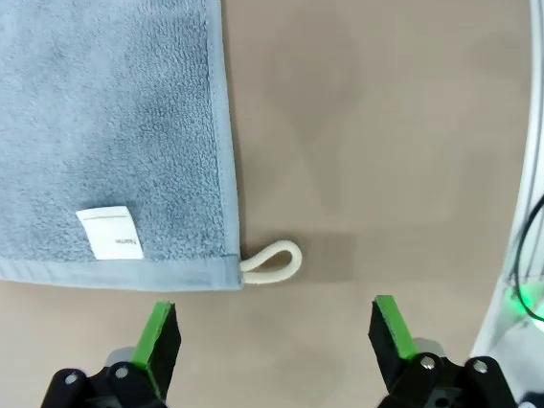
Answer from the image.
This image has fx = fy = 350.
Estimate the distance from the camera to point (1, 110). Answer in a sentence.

The range from the camera to point (1, 110) is 15.0 cm.

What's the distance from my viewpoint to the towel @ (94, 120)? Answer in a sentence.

From the lens, the towel @ (94, 120) is about 15.4 cm away.

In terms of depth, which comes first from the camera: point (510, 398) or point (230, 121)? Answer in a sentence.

Measured from the camera, the closer of point (510, 398) and point (230, 121) is point (510, 398).

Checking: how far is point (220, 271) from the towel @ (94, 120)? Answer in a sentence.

As the crow flies, point (220, 271) to the towel @ (94, 120) is 10.2 cm.

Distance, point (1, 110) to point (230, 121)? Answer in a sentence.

The 3D distance between point (1, 110) and point (230, 121) comes to 13.6 cm.

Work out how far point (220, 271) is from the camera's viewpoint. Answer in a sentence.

Point (220, 271) is at a depth of 17.9 cm.

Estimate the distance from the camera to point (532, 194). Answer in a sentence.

As far as I can tell, point (532, 194) is 31.1 cm from the camera.

